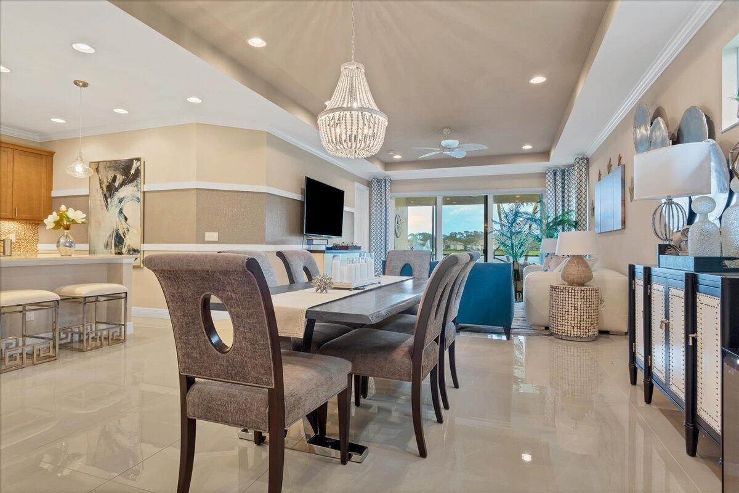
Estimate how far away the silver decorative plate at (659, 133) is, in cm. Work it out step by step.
Edges: (659, 116), (659, 148)
True span ≈ 25.9 cm
Apparent span = 148 - 116 = 32 px
Focal length ≈ 400 px
Depth = focal length * true span / apparent span = 400 * 25.9 / 32 = 323.8 cm
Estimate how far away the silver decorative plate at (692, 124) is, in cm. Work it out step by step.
Edges: (692, 106), (692, 142)
True span ≈ 24.8 cm
Apparent span = 142 - 106 = 36 px
Depth = focal length * true span / apparent span = 400 * 24.8 / 36 = 275.6 cm
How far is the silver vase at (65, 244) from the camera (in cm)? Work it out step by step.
Edges: (65, 230), (65, 256)
True span ≈ 25.9 cm
Apparent span = 256 - 230 = 26 px
Depth = focal length * true span / apparent span = 400 * 25.9 / 26 = 398.5 cm
